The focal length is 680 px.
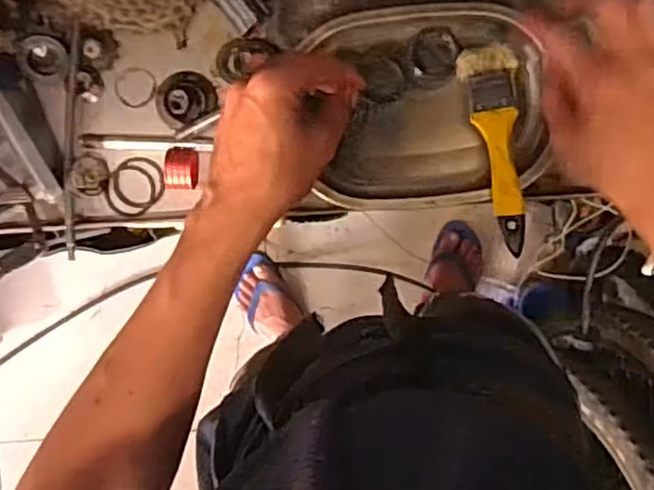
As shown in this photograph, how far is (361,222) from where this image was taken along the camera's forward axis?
1421 mm

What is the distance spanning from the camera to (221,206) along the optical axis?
1.400 ft

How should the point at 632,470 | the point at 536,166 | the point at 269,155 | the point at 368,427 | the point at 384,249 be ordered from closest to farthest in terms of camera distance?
1. the point at 368,427
2. the point at 269,155
3. the point at 536,166
4. the point at 632,470
5. the point at 384,249

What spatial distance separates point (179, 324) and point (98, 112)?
0.239m

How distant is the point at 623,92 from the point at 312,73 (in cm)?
19.5

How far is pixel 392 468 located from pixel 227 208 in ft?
0.605

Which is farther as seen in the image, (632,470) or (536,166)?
(632,470)

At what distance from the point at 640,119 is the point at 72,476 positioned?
0.397 meters

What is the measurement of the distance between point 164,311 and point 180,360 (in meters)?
0.031

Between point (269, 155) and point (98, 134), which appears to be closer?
point (269, 155)

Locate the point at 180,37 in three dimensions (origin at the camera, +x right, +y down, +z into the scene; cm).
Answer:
(-12.1, -17.1, 56.6)

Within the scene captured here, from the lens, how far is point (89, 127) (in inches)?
22.22

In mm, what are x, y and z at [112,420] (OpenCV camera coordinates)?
(-125, 103, 405)

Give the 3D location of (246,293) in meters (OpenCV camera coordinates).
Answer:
(-0.162, 0.099, 1.401)

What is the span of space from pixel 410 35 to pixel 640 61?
7.58 inches

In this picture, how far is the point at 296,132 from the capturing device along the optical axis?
433 millimetres

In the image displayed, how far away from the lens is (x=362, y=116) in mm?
561

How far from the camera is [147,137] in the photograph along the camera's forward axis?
564mm

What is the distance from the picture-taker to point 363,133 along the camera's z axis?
0.566 metres

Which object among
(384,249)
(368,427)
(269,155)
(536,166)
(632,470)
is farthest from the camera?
(384,249)

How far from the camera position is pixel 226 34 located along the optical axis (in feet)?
1.849

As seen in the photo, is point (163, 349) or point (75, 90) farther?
point (75, 90)

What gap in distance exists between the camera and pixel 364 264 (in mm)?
1417
